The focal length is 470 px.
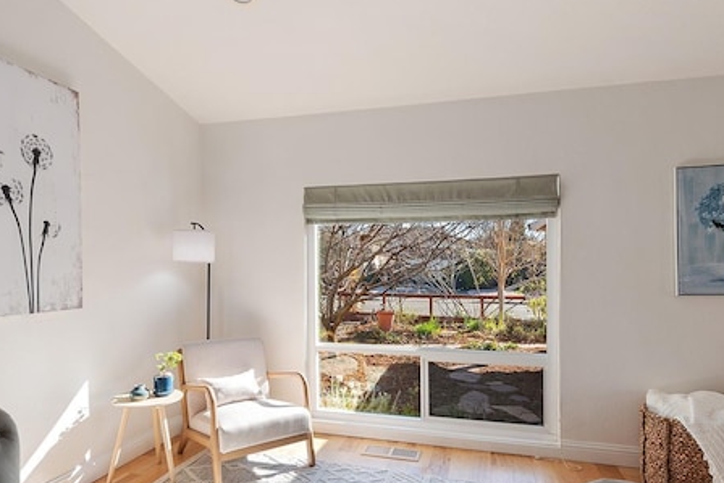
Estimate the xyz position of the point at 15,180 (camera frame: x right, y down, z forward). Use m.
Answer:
(-1.76, -0.31, 2.31)

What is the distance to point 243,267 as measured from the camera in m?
3.87

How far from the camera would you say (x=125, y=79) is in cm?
317

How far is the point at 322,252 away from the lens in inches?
153

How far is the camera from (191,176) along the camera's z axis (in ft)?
12.6

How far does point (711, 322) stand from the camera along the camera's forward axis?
3.09m

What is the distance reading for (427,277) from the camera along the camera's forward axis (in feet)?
12.1

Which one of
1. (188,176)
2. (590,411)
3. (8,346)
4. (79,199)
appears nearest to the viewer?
(8,346)

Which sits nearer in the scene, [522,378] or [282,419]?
[282,419]

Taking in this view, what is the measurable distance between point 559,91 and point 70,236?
3228mm

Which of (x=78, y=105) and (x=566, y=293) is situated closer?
(x=78, y=105)

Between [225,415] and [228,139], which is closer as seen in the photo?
[225,415]

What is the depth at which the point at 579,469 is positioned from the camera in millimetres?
3088

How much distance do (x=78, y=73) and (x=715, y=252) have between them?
13.2ft

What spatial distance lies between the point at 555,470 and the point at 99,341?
9.99ft

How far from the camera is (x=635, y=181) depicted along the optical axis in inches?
127

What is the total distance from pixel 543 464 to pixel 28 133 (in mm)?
3693

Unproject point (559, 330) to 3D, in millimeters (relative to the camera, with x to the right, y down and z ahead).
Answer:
(1339, 619, 3298)

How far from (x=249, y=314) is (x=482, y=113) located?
234cm

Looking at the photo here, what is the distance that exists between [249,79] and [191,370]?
2.07 metres

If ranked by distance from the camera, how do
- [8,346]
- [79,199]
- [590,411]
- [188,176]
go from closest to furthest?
[8,346], [79,199], [590,411], [188,176]

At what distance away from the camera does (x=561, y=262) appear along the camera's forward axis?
3321 mm

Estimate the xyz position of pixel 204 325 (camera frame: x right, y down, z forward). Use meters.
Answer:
(-1.35, 0.72, 3.89)
